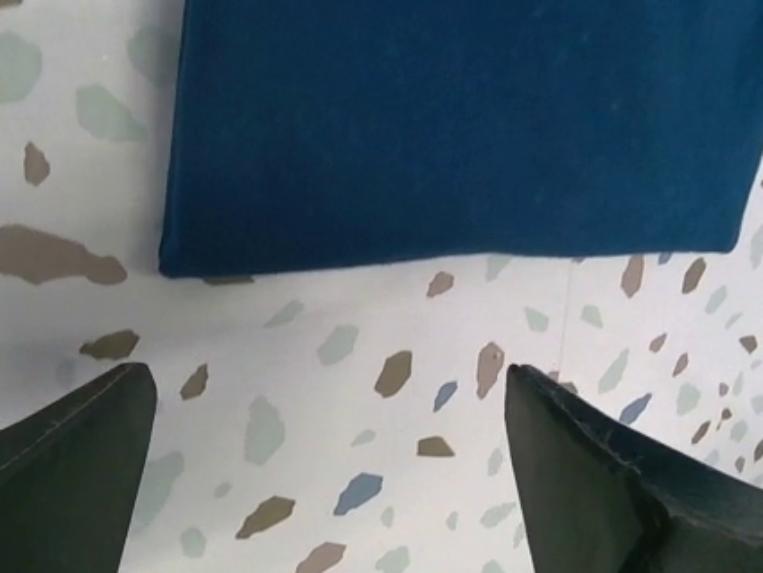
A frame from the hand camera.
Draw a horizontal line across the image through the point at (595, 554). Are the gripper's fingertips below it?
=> No.
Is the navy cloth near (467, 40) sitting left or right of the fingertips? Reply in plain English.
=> Aligning the TCP with the navy cloth requires a shift to the right.
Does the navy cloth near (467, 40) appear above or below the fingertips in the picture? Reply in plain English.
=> The navy cloth near (467, 40) appears above the fingertips in the picture.
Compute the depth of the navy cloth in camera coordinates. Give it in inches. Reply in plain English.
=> The camera sees the navy cloth at a depth of 7.0 inches.
